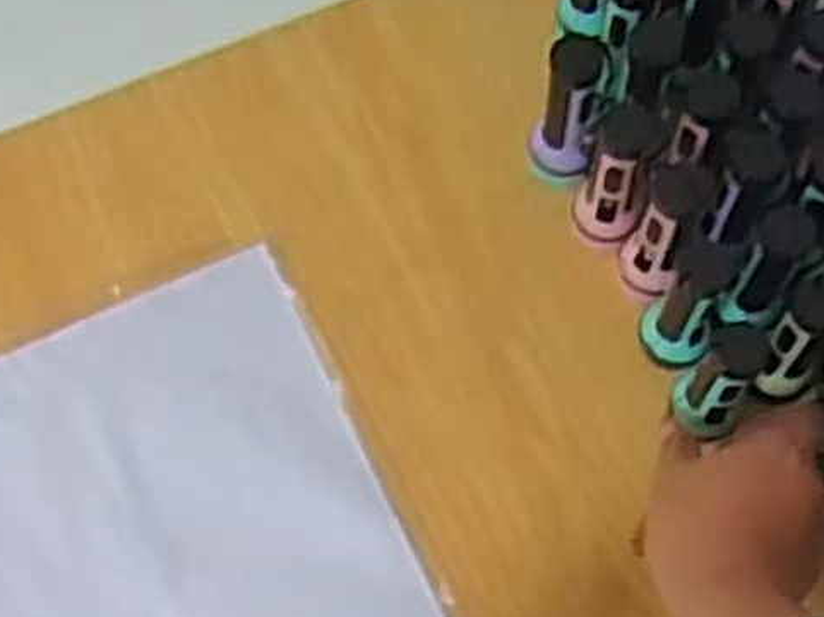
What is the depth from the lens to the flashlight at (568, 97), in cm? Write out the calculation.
Opposite edges: (583, 34), (553, 179)
Physical size across the line of sight ≈ 7.3 cm
Apparent size = √((583 − 553)² + (179 − 34)²) = 148 px
Focal length ≈ 1330 px
Distance from the camera = focal length × physical size ÷ apparent size = 1330 × 7.3 ÷ 148 = 65.6 cm
